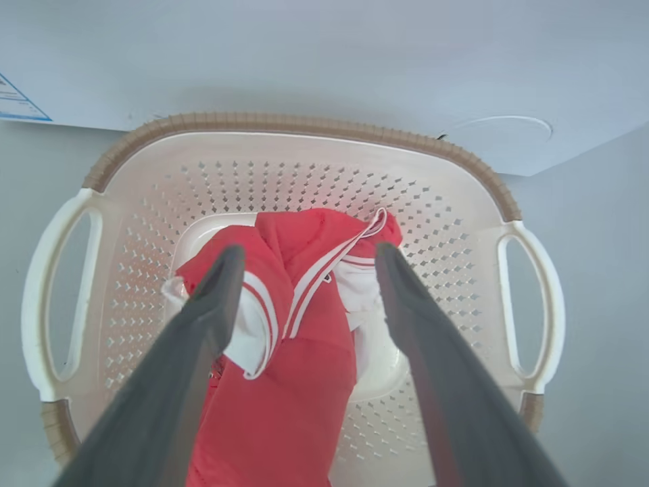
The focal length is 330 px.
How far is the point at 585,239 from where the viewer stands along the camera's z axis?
0.442m

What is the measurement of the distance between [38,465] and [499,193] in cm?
46.8

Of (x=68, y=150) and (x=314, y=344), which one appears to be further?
(x=68, y=150)

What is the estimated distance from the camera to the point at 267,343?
0.622 feet

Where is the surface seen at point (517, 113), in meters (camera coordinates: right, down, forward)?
(0.162, -0.109, 0.277)

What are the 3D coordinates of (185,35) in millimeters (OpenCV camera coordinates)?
(-89, -133, 205)

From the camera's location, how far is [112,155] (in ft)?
0.668

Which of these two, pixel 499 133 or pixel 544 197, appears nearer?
pixel 499 133

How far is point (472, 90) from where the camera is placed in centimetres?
25.0

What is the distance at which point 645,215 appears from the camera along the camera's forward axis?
0.468 metres

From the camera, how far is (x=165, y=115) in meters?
0.299

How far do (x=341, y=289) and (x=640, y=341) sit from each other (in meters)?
0.408

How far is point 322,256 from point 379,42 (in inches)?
6.69

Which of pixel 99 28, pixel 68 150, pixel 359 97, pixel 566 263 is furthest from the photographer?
pixel 566 263

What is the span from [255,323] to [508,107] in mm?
258

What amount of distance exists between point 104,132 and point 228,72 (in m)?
0.203

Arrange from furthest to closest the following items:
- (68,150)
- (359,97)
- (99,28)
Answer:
(68,150), (359,97), (99,28)

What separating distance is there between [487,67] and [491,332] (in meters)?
0.195

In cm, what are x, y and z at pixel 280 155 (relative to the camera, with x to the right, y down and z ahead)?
(-3.6, -7.0, 26.4)

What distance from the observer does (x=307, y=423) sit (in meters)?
0.227

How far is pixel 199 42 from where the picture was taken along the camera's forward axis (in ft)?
0.690

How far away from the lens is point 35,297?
16.5cm

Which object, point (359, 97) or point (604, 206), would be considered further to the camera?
point (604, 206)
